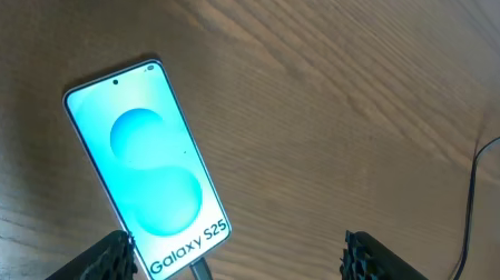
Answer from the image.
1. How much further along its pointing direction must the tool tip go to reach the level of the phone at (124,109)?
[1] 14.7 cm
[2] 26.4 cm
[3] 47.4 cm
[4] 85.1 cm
1
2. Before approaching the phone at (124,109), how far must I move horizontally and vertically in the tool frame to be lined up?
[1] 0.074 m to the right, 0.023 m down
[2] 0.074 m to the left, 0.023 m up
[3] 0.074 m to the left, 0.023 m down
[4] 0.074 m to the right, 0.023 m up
3
